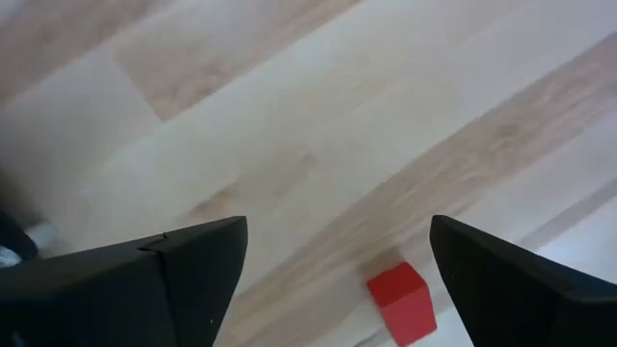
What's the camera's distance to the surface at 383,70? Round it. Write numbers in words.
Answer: Seventeen centimetres
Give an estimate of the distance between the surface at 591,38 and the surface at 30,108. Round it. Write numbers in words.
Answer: Thirty-one centimetres
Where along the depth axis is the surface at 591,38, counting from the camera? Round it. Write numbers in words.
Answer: Nineteen centimetres
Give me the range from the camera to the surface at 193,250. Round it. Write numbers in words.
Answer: Eight centimetres
